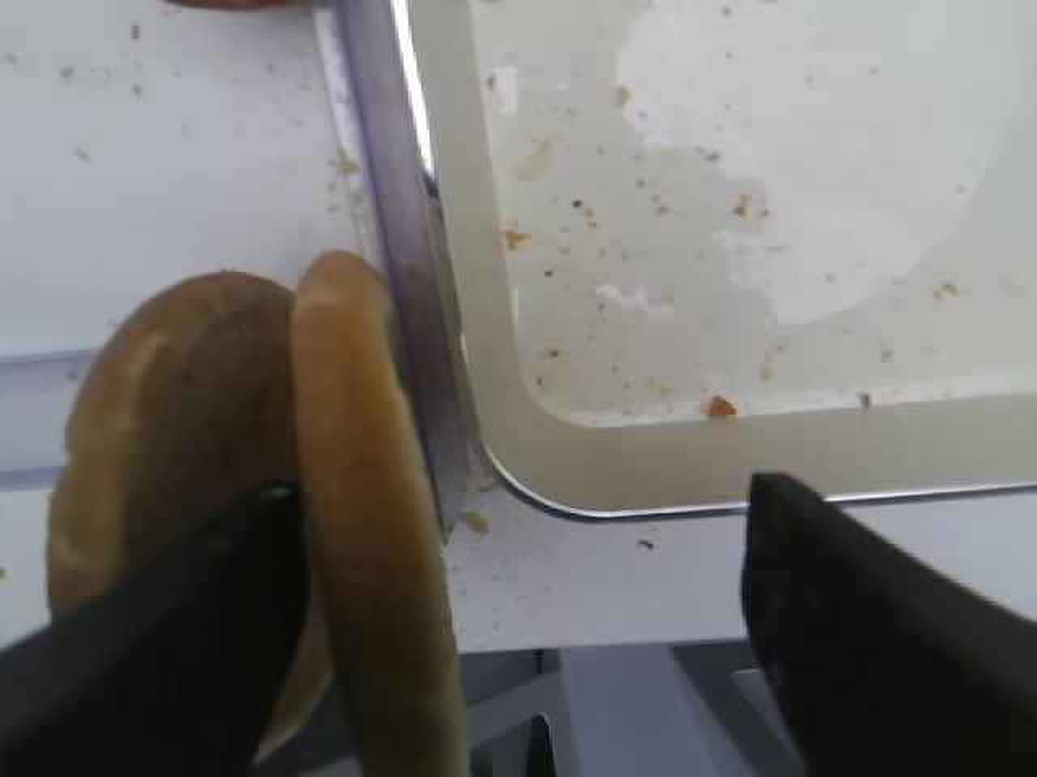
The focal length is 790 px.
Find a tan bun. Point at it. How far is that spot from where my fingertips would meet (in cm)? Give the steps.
Where the fingertips would meet: at (526, 533), depth ≈ 12.1 cm
Tan bun: at (368, 492), depth ≈ 10.0 cm
Ahead = object depth − fingertip depth = 10.0 − 12.1 = -2.1 cm
Right of the fingertips ≈ -2.0 cm
Down from the fingertips ≈ -1.0 cm
Total distance = √(ahead² + right² + down²) = √((-2.1)² + (-2.0)² + (-1.0)²) = 3.1 cm
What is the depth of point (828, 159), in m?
0.17
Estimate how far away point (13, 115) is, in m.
0.17
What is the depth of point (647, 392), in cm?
18.7
